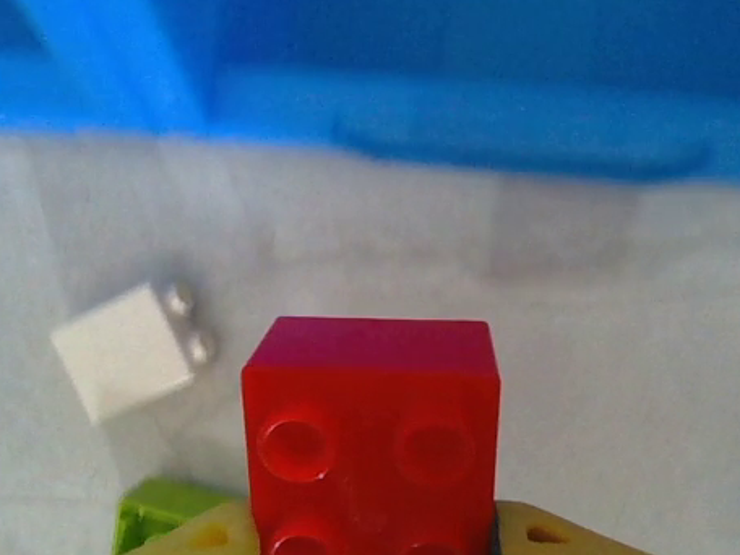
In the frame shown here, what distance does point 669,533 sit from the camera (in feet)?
0.609

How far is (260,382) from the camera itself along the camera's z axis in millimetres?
78

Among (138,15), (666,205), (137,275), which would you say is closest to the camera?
(138,15)

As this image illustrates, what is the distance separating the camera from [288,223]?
0.195m

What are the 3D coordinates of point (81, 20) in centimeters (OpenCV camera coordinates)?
(-5.0, -4.5, 11.2)

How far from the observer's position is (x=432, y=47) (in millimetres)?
181

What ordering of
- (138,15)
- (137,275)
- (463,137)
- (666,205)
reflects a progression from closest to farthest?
(138,15) < (463,137) < (666,205) < (137,275)

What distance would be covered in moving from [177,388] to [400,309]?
0.078 m

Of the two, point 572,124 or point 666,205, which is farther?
point 666,205

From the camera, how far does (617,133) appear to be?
0.413 feet

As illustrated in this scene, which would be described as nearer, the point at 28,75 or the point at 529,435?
the point at 28,75

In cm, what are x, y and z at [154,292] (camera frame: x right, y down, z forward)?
(-6.4, 0.5, 18.9)

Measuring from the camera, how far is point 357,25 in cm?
18.3

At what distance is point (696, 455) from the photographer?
7.17 inches

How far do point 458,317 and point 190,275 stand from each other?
0.085 metres

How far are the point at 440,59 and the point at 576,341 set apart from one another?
89mm

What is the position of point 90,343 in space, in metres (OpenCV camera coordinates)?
(-0.085, 0.020, 0.193)

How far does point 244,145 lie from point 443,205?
0.207ft

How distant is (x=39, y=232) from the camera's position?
0.209 metres

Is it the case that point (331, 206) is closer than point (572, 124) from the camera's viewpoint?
No

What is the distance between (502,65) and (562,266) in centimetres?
5.9

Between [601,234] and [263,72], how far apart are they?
0.340 feet

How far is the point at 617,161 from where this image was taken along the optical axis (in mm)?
129
